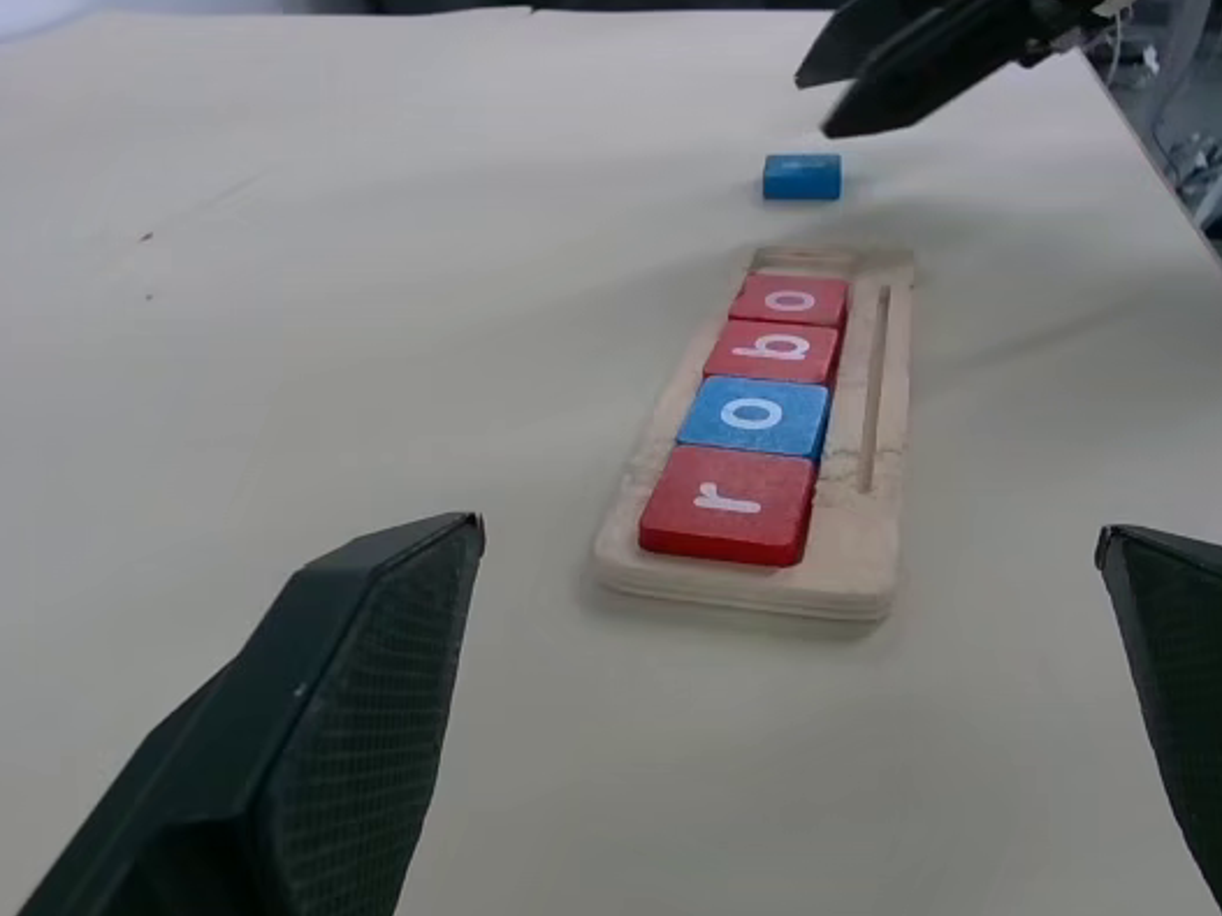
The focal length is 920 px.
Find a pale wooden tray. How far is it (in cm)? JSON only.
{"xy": [845, 580], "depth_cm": 16.8}
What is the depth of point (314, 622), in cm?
6.9
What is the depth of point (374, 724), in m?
0.07
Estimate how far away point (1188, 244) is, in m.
0.31
